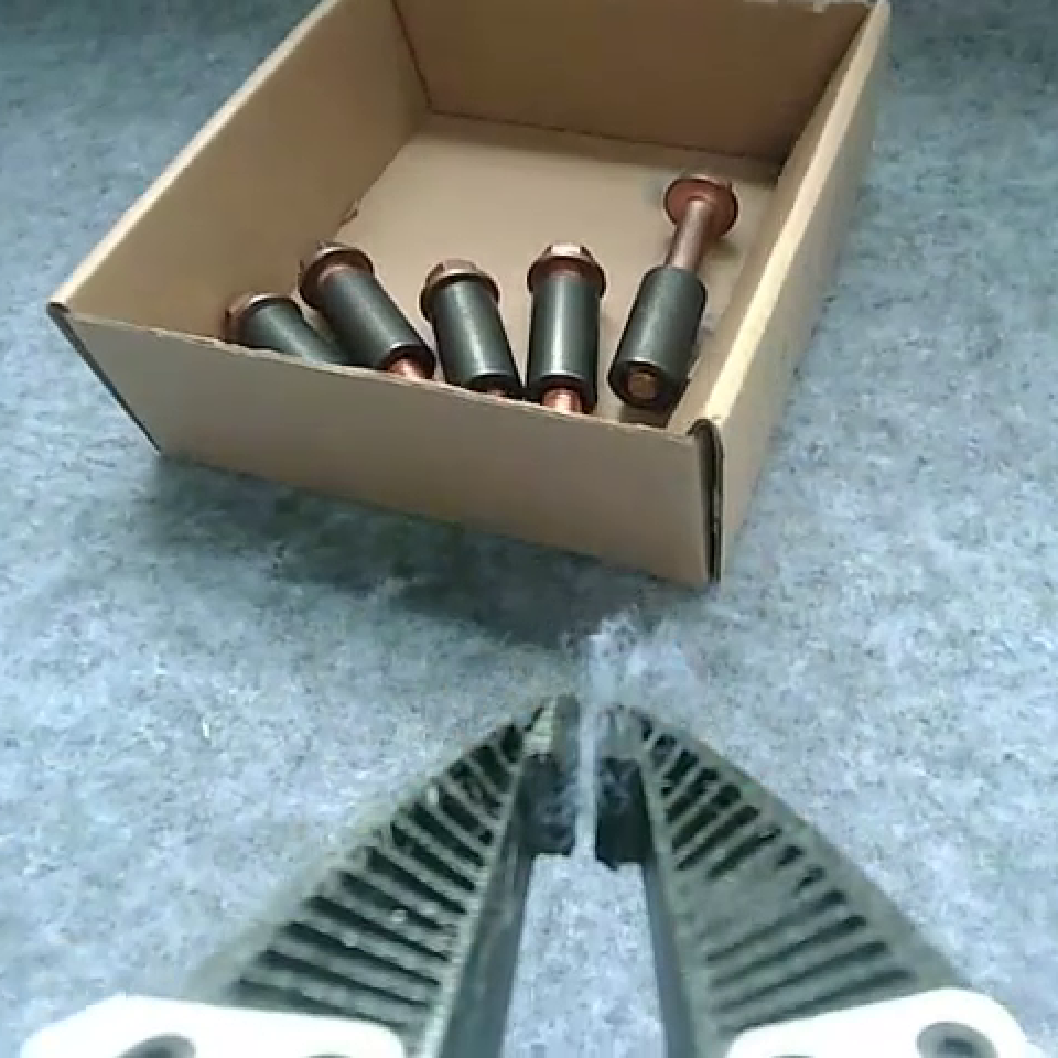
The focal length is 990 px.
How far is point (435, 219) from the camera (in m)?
0.294
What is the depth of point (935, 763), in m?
0.191
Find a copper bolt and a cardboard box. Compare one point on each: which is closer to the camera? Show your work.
Copper bolt: pixel (704, 208), depth ≈ 27.6 cm
Cardboard box: pixel (413, 131), depth ≈ 31.9 cm
Depths: 27.6 < 31.9
Closer: copper bolt
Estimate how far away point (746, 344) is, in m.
0.184
